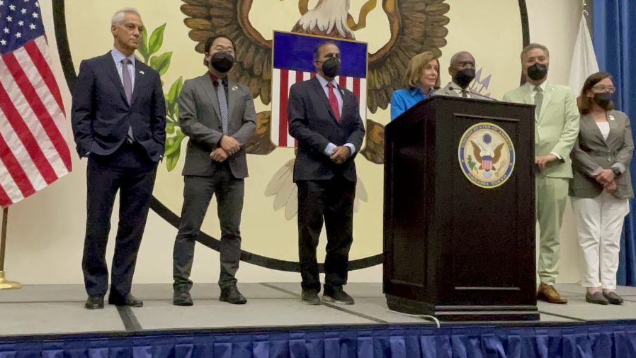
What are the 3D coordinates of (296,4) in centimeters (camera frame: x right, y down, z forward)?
(-17, -135, 492)

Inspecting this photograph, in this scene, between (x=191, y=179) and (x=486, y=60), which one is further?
(x=486, y=60)

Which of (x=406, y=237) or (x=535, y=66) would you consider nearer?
(x=406, y=237)

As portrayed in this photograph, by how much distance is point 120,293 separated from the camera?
10.1 feet

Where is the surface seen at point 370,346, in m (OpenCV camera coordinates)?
(0.21, 0.69, 2.62)

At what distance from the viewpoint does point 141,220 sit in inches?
125

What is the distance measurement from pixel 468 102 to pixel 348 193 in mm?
850

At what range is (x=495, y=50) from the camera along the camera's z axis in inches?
219

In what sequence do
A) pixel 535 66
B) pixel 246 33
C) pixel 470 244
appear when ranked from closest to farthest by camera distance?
pixel 470 244, pixel 535 66, pixel 246 33

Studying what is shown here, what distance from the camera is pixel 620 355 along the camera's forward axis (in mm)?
2957

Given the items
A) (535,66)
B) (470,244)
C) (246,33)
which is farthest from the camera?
(246,33)

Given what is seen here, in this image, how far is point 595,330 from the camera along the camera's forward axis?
2.95 m

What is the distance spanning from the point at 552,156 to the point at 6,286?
335cm

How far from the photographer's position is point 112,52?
3131 mm

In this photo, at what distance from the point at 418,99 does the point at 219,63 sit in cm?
114

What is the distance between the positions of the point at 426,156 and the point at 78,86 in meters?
1.68

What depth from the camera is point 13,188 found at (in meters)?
3.90

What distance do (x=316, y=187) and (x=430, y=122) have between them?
2.49ft

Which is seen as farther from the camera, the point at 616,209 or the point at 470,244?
the point at 616,209

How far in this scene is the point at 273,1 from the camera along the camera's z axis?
4854 millimetres

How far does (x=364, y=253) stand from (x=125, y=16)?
9.09 ft

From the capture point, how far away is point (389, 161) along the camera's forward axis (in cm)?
329

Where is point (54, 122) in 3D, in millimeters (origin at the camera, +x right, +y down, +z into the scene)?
(-1679, -357, 4012)
